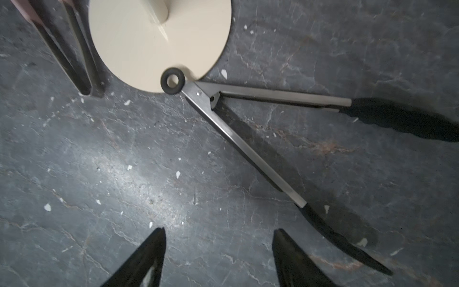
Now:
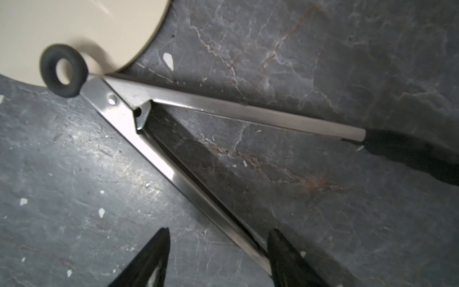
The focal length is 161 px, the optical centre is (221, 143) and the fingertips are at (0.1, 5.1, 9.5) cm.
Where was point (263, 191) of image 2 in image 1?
[289, 155]
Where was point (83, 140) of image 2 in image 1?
[171, 124]
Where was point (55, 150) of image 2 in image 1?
[154, 131]
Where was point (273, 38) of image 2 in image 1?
[285, 56]
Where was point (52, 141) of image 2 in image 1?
[153, 126]
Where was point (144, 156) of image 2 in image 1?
[214, 125]
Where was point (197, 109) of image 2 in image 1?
[246, 95]
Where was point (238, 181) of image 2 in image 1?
[271, 148]
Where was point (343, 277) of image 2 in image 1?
[365, 230]
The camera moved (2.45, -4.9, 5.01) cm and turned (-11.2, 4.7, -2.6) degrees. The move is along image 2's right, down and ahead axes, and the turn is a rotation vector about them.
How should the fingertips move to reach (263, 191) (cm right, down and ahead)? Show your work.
Same point in image 1: (289, 155)
Lens distortion: small
With the camera's turn undone = (289, 155) rotated by (11.2, -4.7, 2.6) degrees = (274, 126)
Parallax in y = 126 - 191 = -65 px
Pixels from centre = 126 - 143 = -17 px
Depth = (focal length × move down - pixels from centre × move ahead) / parallax = (161 × (-4.9) - (-17) × 5.01) / (-65) = (-788.9 - (-85.17)) / (-65) = -703.73 / (-65) = 10.8 cm
Right of the camera ≈ 2.8 cm
Down from the camera ≈ 3.0 cm
From the fingertips = (right, down, depth) - fingertips = (2.8, 3.0, 10.8) - (0.1, 5.1, 9.5) = (2.7, -2.1, 1.3) cm
Between the fingers? no
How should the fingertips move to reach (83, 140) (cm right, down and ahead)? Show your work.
Same point in image 1: (171, 124)
Lens distortion: small
With the camera's turn undone = (171, 124) rotated by (11.2, -4.7, 2.6) degrees = (155, 87)
Parallax in x = 155 - 83 = 72 px
Pixels from centre = 155 - 221 = -66 px
Depth = (focal length × move right - pixels from centre × move ahead) / parallax = (161 × 2.45 - (-66) × 5.01) / 72 = (394.45 - (-330.66)) / 72 = 725.11 / 72 = 10.1 cm
Right of the camera = (x - centre x) × depth / focal length = (83 - 221) × 10.1 / 161 = -8.7 cm
Down from the camera = (y - centre y) × depth / focal length = (140 - 143) × 10.1 / 161 = -0.2 cm
From the fingertips = (right, down, depth) - fingertips = (-8.7, -0.2, 10.1) - (0.1, 5.1, 9.5) = (-8.8, -5.3, 0.6) cm
Between the fingers? no
